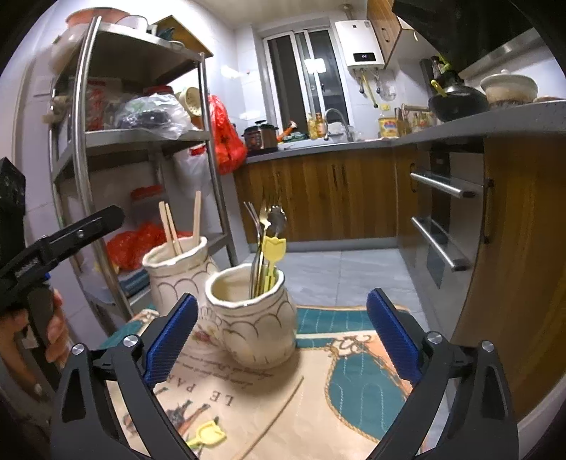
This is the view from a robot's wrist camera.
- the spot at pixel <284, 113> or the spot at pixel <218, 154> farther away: the spot at pixel <284, 113>
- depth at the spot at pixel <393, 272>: 1.21 m
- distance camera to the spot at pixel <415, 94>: 1.27 m
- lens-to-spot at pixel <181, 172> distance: 0.93 m
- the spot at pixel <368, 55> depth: 1.32 m
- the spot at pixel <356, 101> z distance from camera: 1.67 m
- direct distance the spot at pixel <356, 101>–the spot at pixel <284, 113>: 0.75 m
